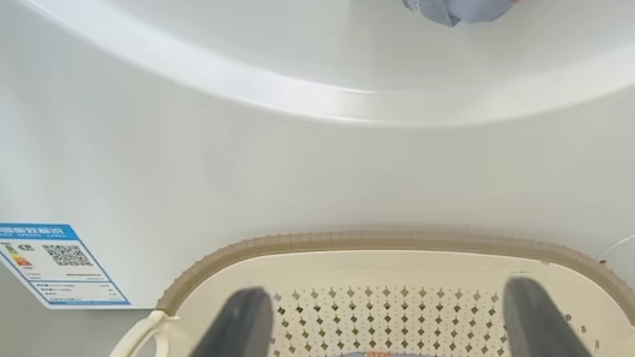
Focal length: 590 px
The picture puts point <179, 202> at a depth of 36.0 centimeters.
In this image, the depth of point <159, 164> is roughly 33.5 centimeters.
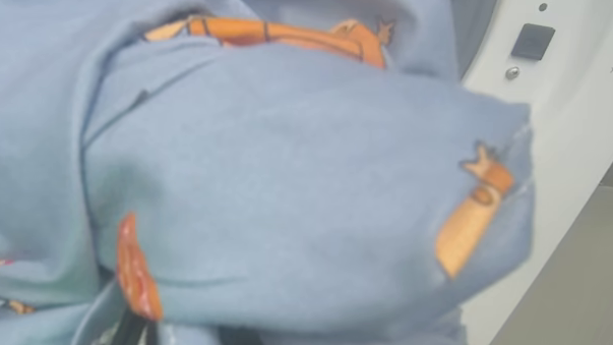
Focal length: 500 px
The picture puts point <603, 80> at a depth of 35.8 centimeters.
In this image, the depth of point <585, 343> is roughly 76.6 centimeters.
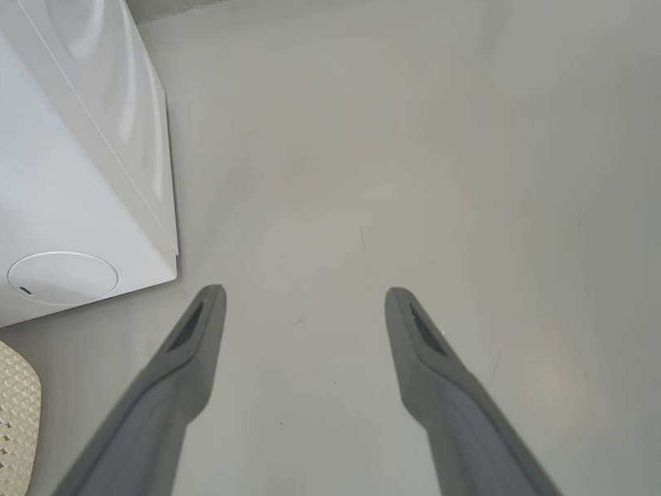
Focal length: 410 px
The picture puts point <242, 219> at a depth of 50.0 centimeters.
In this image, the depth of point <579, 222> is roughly 45.1 centimeters.
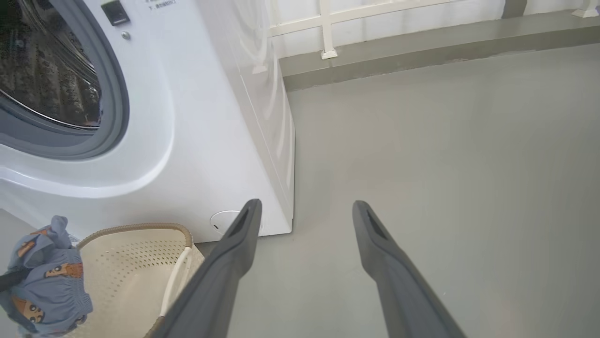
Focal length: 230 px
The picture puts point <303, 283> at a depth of 41.4 centimeters.
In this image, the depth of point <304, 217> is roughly 51.1 centimeters.
